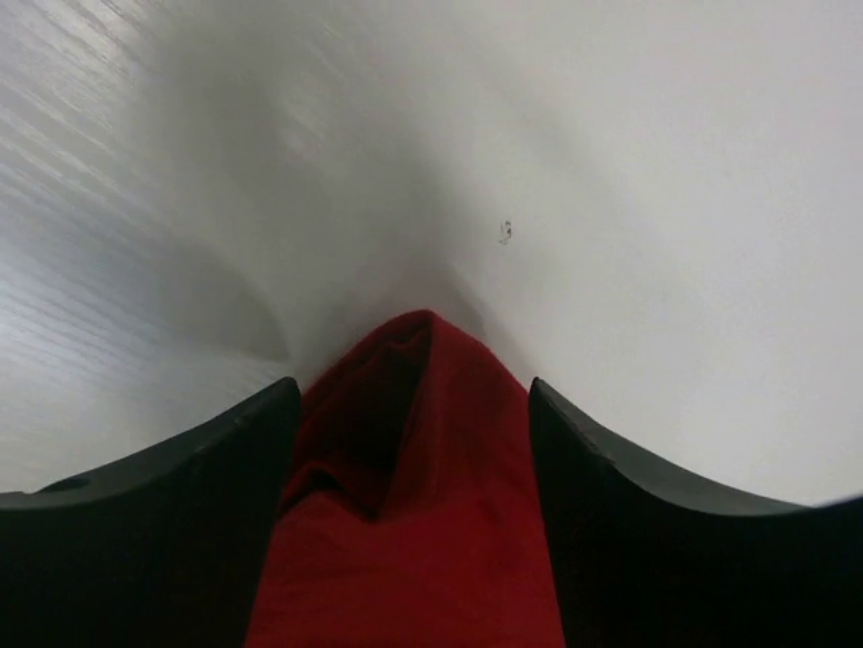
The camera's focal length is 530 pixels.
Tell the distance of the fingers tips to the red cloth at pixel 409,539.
About 6.7 cm.
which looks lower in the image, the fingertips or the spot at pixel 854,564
The spot at pixel 854,564.
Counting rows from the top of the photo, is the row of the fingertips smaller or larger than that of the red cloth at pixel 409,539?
Smaller.
